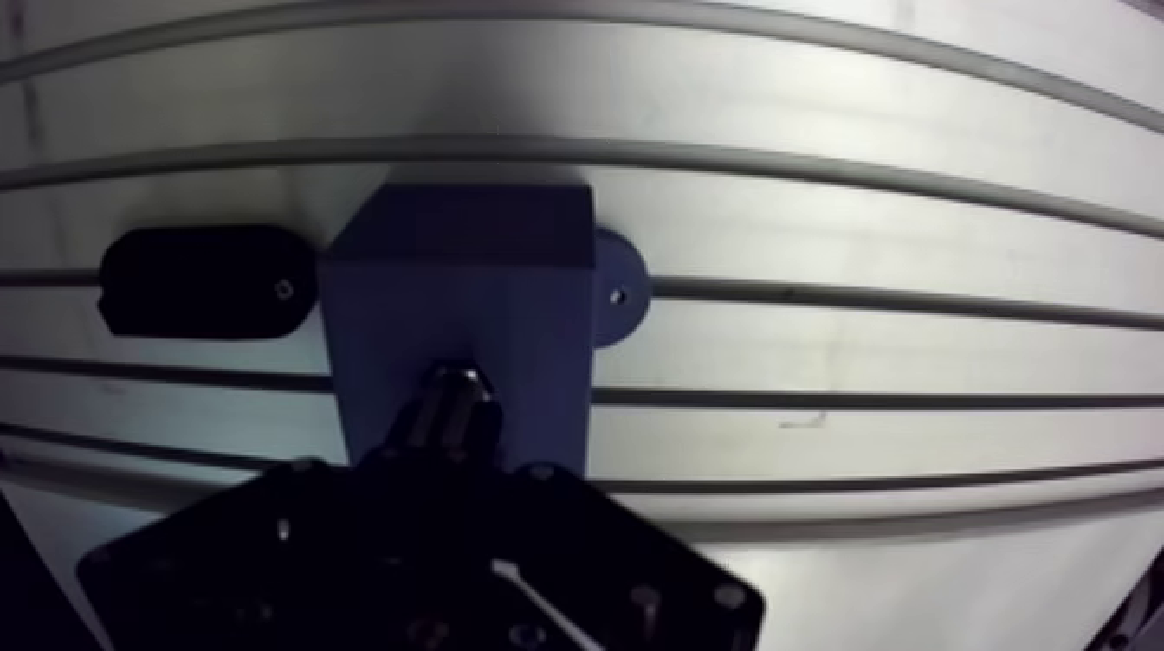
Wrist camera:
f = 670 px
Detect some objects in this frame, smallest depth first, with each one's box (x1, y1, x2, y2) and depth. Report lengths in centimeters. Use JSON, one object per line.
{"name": "blue box", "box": [319, 185, 596, 474], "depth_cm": 16.8}
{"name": "black plastic part", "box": [99, 225, 317, 339], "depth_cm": 22.9}

